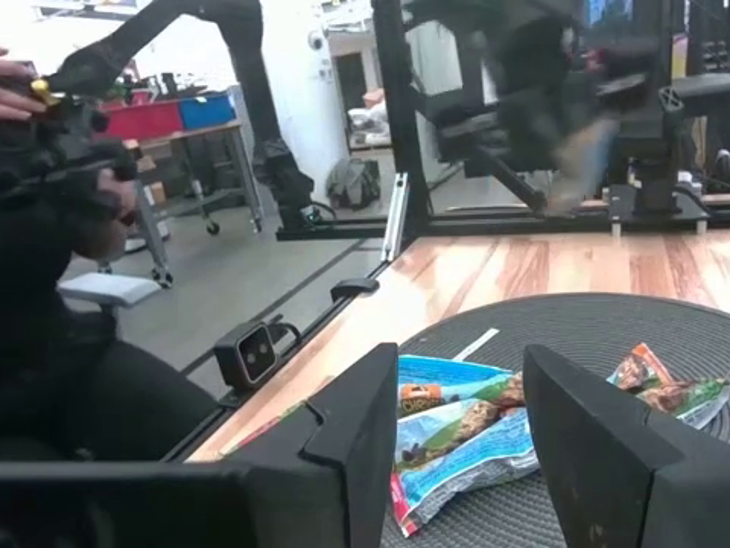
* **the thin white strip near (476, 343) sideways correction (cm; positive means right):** 4.7
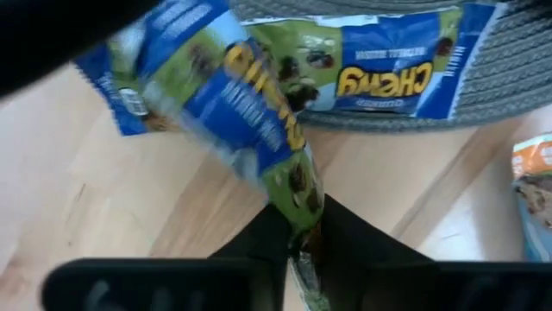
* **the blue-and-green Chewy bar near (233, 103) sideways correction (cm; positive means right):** -2.2
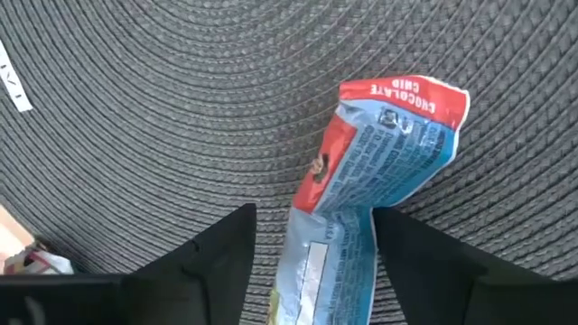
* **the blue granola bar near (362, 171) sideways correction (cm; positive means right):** 1.1
